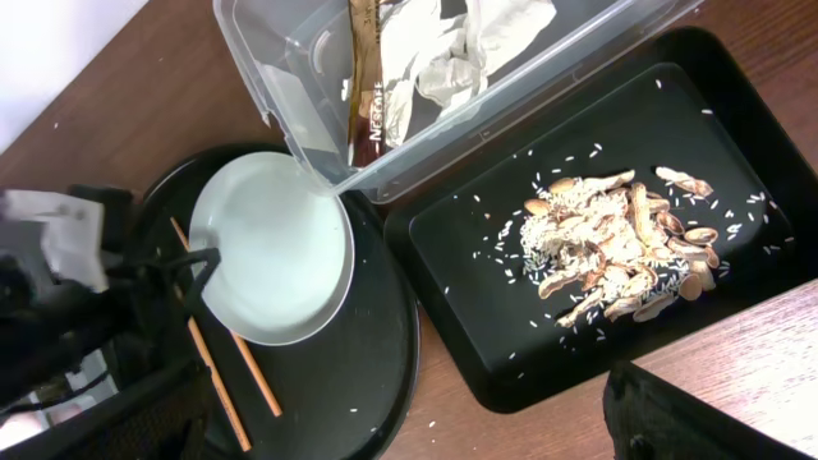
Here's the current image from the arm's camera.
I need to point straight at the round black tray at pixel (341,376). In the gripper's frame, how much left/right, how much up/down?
Left by 6.3 cm; down by 22.4 cm.
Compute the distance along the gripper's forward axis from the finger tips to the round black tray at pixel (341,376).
23.2 cm.
